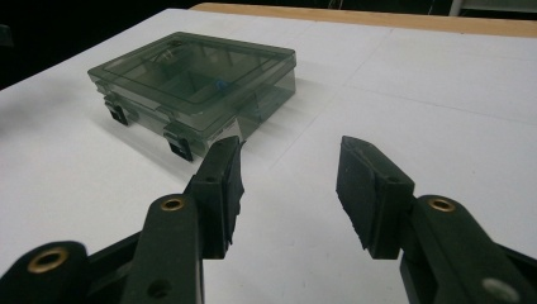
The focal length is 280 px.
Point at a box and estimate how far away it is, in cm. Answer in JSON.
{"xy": [213, 105], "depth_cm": 21.3}
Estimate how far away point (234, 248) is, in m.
0.185
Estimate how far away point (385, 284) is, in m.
0.154
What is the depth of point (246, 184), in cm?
22.3
